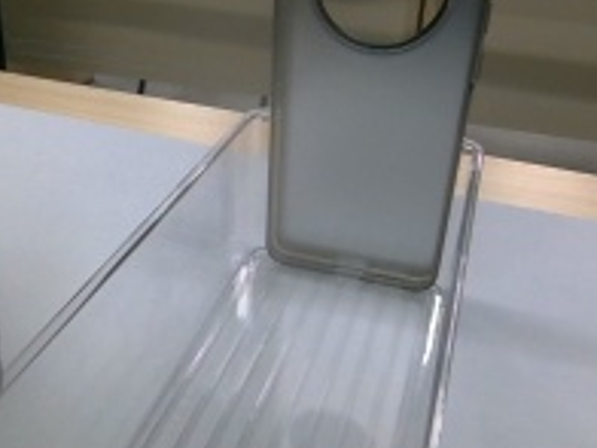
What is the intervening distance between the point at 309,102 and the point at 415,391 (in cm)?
12.2

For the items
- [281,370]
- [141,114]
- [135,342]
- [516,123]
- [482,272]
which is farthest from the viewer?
[516,123]

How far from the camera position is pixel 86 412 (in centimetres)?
18.7

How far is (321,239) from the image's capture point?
306 mm

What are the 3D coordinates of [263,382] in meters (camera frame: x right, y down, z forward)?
(-0.014, 0.060, 0.250)

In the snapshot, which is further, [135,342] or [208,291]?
[208,291]

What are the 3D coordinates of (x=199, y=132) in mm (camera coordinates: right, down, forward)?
(-74, -68, 491)

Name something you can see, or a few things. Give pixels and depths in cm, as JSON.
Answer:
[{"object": "phone case", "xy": [373, 89], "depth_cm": 26.7}]

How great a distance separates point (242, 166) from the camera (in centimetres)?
28.6

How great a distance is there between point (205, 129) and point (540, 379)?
31.2 cm

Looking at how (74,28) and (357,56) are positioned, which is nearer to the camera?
(357,56)

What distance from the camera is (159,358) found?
23.1 centimetres

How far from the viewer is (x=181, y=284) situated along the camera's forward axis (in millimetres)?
238

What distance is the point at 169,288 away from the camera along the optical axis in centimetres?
22.8

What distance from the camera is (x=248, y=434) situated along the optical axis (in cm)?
23.0

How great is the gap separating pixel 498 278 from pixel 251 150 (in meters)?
0.130

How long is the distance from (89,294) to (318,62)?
0.139 m

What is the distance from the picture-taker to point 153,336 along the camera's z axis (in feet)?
0.727
